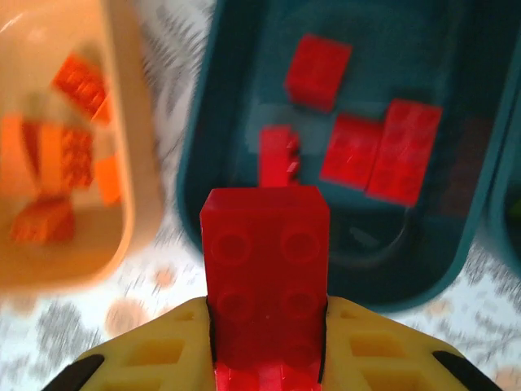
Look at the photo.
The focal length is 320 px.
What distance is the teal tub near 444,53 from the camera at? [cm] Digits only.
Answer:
21.8
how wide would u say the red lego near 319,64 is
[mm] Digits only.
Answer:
32
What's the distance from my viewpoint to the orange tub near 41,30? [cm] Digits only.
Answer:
27.3
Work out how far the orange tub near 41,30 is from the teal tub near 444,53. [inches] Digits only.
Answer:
12.8
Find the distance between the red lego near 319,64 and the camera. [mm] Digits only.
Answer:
196
